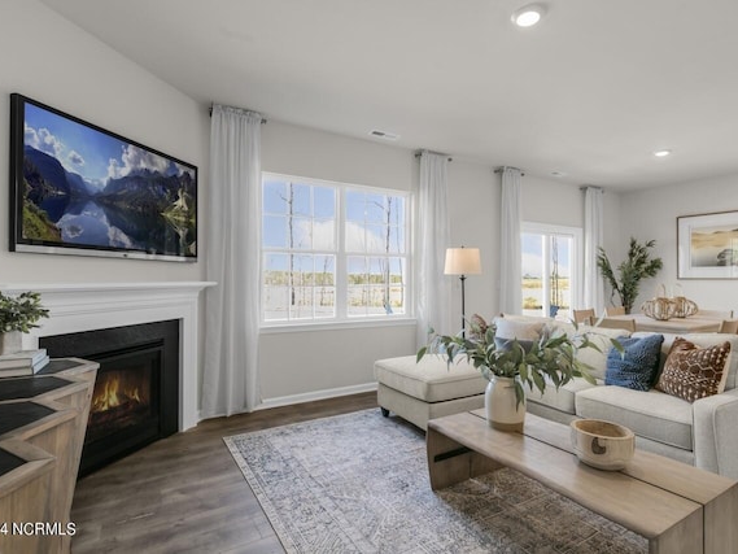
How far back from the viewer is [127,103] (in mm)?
2883

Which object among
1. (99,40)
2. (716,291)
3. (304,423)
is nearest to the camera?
(99,40)

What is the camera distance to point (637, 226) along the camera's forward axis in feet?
22.1

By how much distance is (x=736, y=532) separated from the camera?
55.7 inches

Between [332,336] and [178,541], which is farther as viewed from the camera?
[332,336]

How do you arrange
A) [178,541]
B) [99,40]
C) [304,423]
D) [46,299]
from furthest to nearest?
[304,423]
[99,40]
[46,299]
[178,541]

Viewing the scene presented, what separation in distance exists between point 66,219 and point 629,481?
10.5 feet

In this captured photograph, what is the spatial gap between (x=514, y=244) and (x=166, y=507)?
4870 mm

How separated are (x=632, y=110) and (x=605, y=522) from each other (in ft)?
11.2

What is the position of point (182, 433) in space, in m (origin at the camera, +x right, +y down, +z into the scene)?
(-1.51, 1.27, 3.21)

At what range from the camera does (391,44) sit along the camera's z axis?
2.61 metres

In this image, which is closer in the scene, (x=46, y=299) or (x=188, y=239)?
(x=46, y=299)

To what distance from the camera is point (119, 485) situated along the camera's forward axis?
238cm

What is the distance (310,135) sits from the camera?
4127 millimetres

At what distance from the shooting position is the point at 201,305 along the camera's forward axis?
358 centimetres

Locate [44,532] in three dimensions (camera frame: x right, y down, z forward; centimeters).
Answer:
(-78, 62, 96)

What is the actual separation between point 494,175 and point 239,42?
3906mm

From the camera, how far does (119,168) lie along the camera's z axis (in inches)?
109

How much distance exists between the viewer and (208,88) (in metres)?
3.29

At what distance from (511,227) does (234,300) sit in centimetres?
383

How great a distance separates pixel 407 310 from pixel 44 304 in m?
3.42

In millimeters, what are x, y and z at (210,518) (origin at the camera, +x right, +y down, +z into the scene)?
(-823, 1257, 2066)

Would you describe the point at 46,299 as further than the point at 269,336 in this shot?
No
